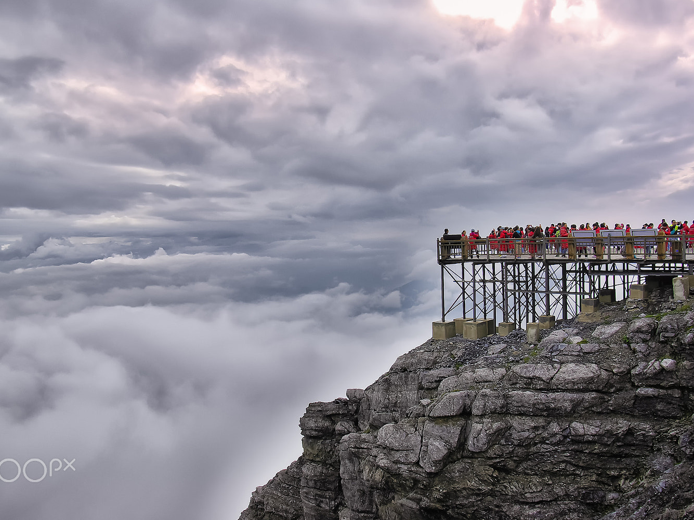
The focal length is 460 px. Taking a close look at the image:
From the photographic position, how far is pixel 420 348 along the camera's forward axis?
1318 inches

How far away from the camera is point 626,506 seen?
18046mm

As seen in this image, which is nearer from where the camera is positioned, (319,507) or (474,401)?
(474,401)

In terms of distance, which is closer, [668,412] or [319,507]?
[668,412]

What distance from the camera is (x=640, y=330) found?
23.1 metres

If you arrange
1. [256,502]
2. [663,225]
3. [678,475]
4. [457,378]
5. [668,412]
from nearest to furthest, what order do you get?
1. [678,475]
2. [668,412]
3. [457,378]
4. [663,225]
5. [256,502]

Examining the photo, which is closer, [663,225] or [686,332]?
[686,332]

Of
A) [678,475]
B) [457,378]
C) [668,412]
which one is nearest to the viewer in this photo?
[678,475]

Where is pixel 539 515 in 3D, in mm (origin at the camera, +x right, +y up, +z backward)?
(8454, -11175, -19930)

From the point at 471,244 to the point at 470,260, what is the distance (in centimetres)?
125

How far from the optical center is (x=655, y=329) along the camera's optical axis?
902 inches

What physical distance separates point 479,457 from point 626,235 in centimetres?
1790

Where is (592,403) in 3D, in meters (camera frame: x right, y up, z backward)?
(11.47, -6.70, -21.23)

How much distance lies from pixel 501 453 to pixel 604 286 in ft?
58.9

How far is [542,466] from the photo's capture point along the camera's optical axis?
2071cm

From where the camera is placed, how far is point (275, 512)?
3631 centimetres

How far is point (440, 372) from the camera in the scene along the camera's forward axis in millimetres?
29001

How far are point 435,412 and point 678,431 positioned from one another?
1044 cm

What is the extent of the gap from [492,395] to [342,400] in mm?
16394

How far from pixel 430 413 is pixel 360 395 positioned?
41.7 ft

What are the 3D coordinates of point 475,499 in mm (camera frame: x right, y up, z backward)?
(5970, -11036, -21112)

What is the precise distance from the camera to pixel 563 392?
21.9 metres

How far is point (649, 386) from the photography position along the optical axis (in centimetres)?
2085
